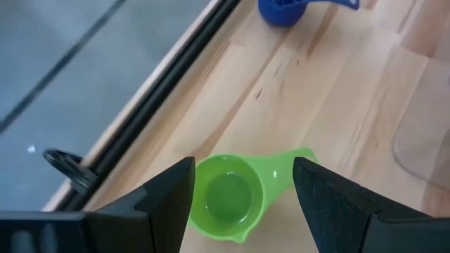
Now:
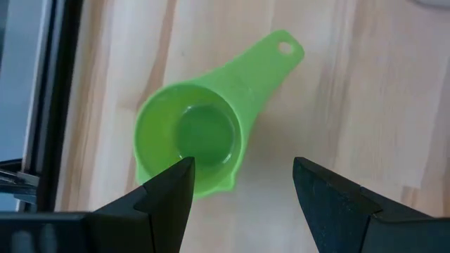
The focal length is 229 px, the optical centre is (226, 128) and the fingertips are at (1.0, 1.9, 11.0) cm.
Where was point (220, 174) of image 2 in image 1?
[235, 229]
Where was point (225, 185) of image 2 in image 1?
[238, 238]
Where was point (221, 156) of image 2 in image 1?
[239, 217]
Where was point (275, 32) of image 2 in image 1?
[303, 149]
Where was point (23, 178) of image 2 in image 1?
[83, 172]
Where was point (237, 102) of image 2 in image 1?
[265, 177]
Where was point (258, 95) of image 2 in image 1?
[280, 180]
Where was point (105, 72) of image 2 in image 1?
[177, 122]
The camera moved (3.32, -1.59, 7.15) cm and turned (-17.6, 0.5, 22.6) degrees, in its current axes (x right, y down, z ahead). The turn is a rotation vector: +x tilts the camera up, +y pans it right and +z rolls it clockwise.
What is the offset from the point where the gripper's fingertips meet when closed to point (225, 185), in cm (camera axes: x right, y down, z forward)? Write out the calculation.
Same point in image 1: (238, 238)
Lens distortion: small
Without the rotation = (238, 238) rotated by (17.6, -0.5, -22.6) degrees = (260, 151)
Shift in x = 260 - 225 = 35 px
Pixels from centre = 260 - 226 = 34 px
Depth = (focal length × move right - pixels from centre × move ahead) / shift = (229 × 3.32 - 34 × 7.15) / 35 = (760.28 - 243.1) / 35 = 517.18 / 35 = 14.8 cm
Right of the camera = (x - centre x) × depth / focal length = (225 - 226) × 14.8 / 229 = -0.1 cm
Down from the camera = (y - centre y) × depth / focal length = (185 - 128) × 14.8 / 229 = 3.7 cm
Offset = (right, down, depth) - fingertips = (-0.1, 3.7, 14.8) - (1.0, 1.9, 11.0) = (-1.1, 1.8, 3.8) cm
Between the fingers? no
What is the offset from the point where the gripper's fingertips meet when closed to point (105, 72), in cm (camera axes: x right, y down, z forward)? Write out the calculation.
Same point in image 1: (177, 122)
Lens distortion: small
Without the rotation = (177, 122) rotated by (17.6, -0.5, -22.6) degrees = (160, 72)
Shift in x = 160 - 105 = 55 px
Pixels from centre = 160 - 226 = -66 px
Depth = (focal length × move right - pixels from centre × move ahead) / shift = (229 × 3.32 - (-66) × 7.15) / 55 = (760.28 - (-471.9)) / 55 = 1232.18 / 55 = 22.4 cm
Right of the camera ≈ -12.0 cm
Down from the camera ≈ -5.5 cm
Offset = (right, down, depth) - fingertips = (-12.0, -5.5, 22.4) - (1.0, 1.9, 11.0) = (-13.0, -7.4, 11.4) cm
Between the fingers? no
